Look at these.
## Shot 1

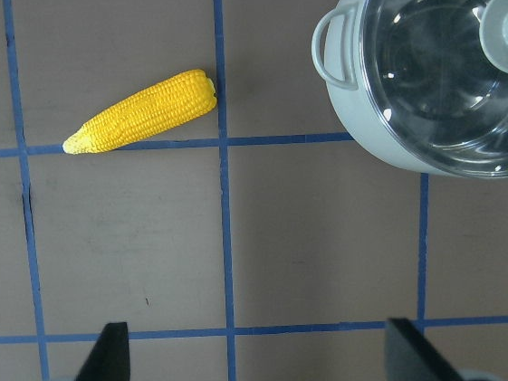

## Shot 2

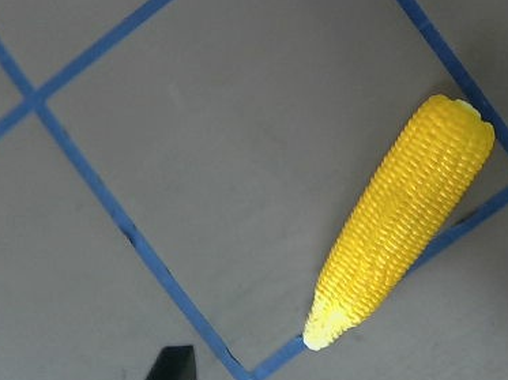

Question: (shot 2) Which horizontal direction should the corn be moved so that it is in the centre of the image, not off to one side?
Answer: left

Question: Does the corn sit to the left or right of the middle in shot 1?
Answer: left

